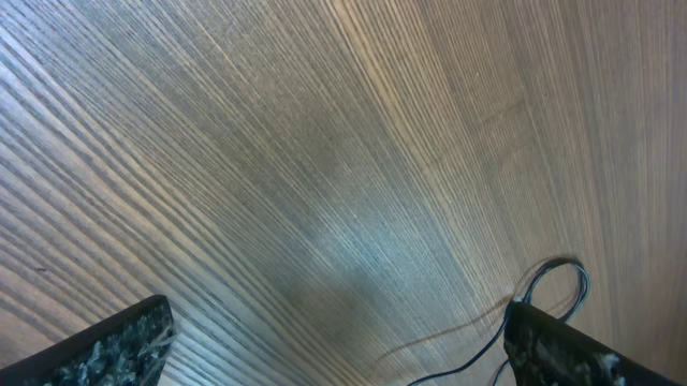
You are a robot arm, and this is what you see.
- Where along the depth axis is the surface at column 514, row 340, counting from the camera, in m?
- ~0.09 metres.
- Estimate how far from the lens the surface at column 536, row 344 is. Report lengths in m.
- ~0.08 metres.
- I'd like to know which is nearer the camera: the surface at column 377, row 104 or the surface at column 588, row 162.
- The surface at column 377, row 104.
- camera to the surface at column 18, row 287 distance pls
Report lengths in m.
- ~0.18 metres.
- Is the surface at column 175, row 19 or is the surface at column 559, row 145 the farther one from the camera?
- The surface at column 559, row 145.
- Between the surface at column 559, row 145 and the surface at column 18, row 287, how far is it, in m?
- ~0.37 metres.
